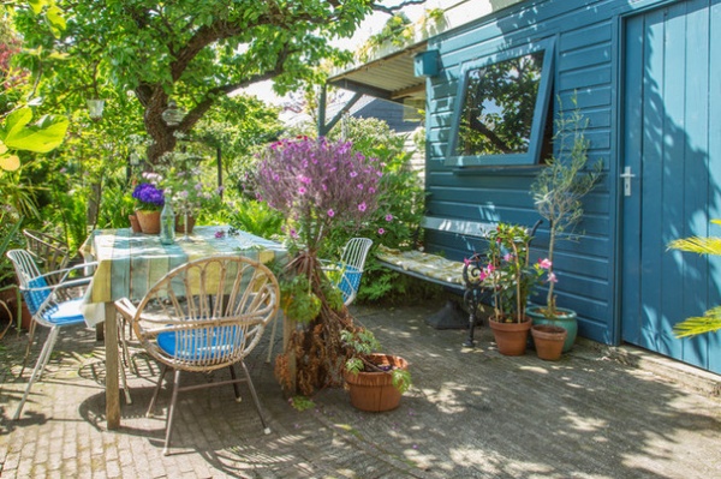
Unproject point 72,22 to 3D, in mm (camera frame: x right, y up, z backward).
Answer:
(-2957, 2235, -5926)

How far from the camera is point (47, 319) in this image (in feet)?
11.1

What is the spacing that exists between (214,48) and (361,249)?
5074 mm

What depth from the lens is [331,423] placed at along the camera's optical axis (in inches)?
122

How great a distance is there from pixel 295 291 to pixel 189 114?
5595mm

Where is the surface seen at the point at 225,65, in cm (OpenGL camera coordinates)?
(-190, 244, -809)

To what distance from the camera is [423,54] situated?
6.14 metres

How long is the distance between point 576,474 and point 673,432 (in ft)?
2.57

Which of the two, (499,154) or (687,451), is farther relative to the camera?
(499,154)

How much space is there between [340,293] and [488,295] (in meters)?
2.12

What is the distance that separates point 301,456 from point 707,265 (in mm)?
2734

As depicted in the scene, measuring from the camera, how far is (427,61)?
6.13 m

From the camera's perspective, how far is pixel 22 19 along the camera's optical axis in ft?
17.7

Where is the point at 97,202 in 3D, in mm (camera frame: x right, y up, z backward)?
(-3331, 473, -7316)

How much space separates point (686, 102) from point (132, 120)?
8174 mm

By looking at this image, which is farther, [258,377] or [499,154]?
[499,154]

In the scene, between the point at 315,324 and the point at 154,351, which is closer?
the point at 154,351

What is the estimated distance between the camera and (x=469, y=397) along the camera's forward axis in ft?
11.4

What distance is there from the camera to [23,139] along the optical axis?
2.15ft

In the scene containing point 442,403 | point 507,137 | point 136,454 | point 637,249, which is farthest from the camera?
point 507,137

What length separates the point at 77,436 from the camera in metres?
2.94

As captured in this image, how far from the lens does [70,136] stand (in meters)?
6.96

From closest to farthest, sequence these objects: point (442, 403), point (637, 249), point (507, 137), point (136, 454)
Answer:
point (136, 454)
point (442, 403)
point (637, 249)
point (507, 137)
